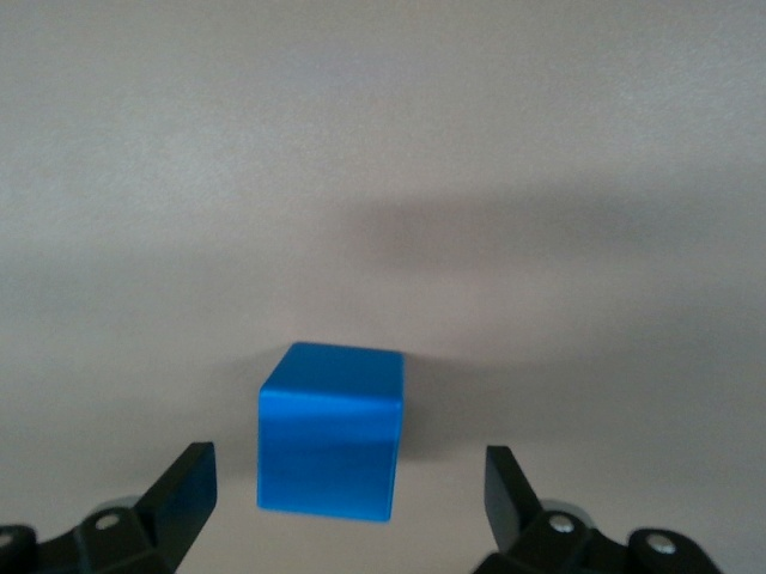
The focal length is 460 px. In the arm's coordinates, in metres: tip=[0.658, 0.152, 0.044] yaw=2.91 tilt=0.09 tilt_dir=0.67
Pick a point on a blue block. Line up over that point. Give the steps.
Blue block: at (332, 432)
Where the gripper would land: (355, 457)
Error right in the image ≈ -0.007 m
Error up in the image ≈ 0.013 m
Image right, in the arm's axes = (cos(yaw), sin(yaw)) = (cos(2.91), sin(2.91)) = (-0.973, 0.230)
Image up, in the arm's axes = (-sin(yaw), cos(yaw)) = (-0.230, -0.973)
Move = error right · image right + error up · image up = -0.007 · (-0.973, 0.230) + 0.013 · (-0.230, -0.973) = (0.004, -0.014) m
Goal = tip + move = (0.658, 0.152) + (0.004, -0.014) = (0.662, 0.138) m
Length of the move = √(0.004² + (-0.014)²) = 0.015 m
Lined up to begin with (within 0.02 m)? 0.015 < 0.02, so yes
